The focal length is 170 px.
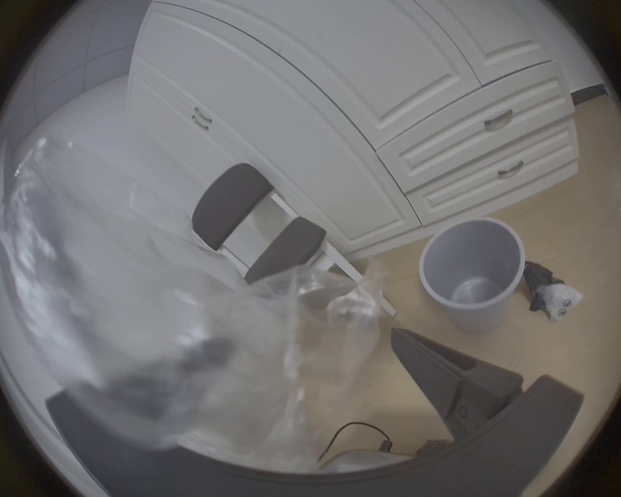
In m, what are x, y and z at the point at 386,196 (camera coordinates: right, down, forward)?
(0.284, -0.196, 0.579)

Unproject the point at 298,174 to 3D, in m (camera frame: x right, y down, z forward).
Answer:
(-0.046, -0.294, 0.635)

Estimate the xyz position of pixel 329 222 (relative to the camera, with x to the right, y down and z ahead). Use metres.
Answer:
(0.089, -0.122, 0.772)

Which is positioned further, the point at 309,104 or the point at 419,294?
the point at 419,294

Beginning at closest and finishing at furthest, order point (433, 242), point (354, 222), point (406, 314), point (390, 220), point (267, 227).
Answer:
point (433, 242)
point (406, 314)
point (390, 220)
point (354, 222)
point (267, 227)

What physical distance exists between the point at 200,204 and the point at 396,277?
897 mm

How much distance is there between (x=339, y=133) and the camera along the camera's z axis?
1.537ft

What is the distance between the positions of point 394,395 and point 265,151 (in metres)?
0.944

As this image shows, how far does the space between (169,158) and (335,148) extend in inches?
39.38

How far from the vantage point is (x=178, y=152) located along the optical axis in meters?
0.706

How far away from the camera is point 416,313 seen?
1.629 feet

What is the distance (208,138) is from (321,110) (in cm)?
52.9

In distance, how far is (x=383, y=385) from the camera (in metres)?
0.405

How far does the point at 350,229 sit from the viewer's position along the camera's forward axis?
2.505ft

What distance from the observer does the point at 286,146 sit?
55.6 centimetres

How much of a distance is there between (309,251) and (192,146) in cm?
83.7

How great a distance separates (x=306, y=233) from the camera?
0.442m

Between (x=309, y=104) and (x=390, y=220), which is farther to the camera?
(x=390, y=220)

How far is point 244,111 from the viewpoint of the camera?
0.485m

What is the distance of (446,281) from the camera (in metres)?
0.393

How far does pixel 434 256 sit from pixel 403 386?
383mm

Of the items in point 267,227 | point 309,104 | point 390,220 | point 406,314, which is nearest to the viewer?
point 309,104

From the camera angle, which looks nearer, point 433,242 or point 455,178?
point 433,242
